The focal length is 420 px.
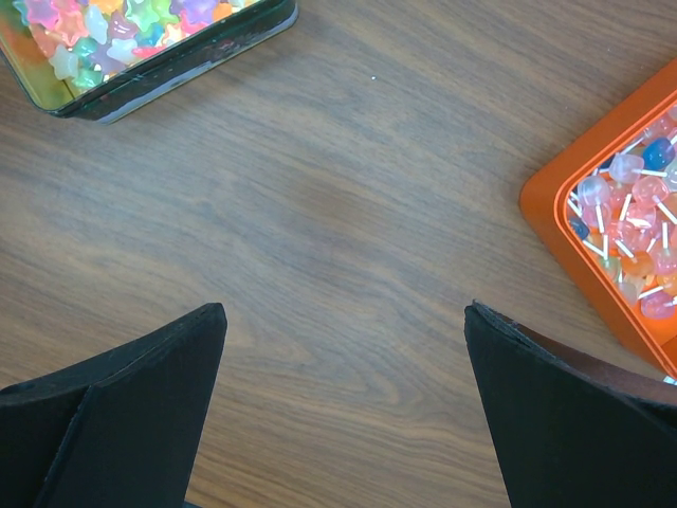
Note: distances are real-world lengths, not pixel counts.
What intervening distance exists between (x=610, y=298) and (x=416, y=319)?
0.452 feet

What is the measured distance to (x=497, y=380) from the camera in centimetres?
11.6

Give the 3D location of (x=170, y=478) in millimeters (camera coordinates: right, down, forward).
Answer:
(-45, 56, 105)

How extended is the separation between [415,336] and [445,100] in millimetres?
182

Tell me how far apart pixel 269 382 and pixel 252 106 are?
0.217m

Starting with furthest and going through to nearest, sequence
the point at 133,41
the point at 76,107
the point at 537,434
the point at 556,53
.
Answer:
the point at 556,53 → the point at 133,41 → the point at 76,107 → the point at 537,434

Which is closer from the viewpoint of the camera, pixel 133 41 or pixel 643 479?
pixel 643 479

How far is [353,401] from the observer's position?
0.351m

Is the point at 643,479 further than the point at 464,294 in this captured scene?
No

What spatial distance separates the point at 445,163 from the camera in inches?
12.11

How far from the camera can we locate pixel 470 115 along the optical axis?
300mm

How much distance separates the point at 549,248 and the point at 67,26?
1.215 ft

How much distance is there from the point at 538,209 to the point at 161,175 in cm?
27.2

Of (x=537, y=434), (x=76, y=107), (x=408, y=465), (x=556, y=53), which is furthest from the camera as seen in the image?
(x=408, y=465)

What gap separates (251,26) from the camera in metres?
0.252

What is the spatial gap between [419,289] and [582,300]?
13.4 cm

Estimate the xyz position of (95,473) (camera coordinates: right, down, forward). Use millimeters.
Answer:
(-45, 38, 73)

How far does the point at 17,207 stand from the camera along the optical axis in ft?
1.011

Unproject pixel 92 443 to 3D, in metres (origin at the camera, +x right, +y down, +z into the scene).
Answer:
(-0.044, 0.032, 0.072)

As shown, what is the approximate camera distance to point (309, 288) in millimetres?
327

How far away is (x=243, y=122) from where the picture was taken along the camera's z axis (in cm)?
29.8

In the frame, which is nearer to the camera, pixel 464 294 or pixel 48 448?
pixel 48 448

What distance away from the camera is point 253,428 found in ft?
1.163
